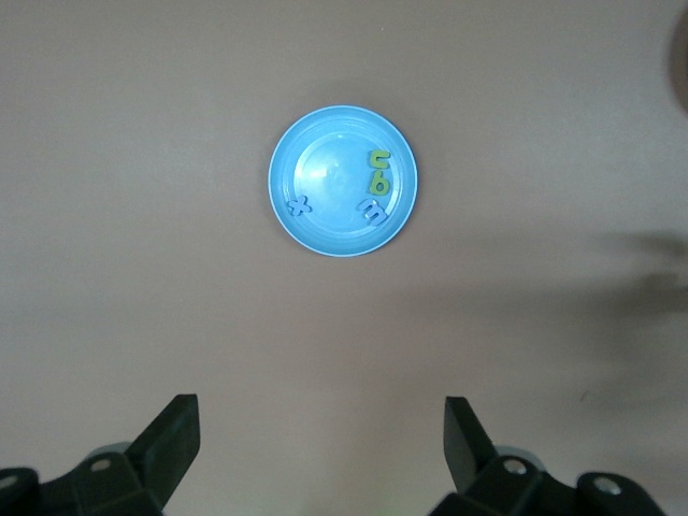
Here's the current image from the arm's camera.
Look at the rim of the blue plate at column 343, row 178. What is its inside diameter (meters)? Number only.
0.189

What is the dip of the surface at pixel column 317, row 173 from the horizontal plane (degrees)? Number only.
2

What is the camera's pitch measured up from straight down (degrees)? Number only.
10

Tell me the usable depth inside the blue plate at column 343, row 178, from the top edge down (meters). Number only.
0.019

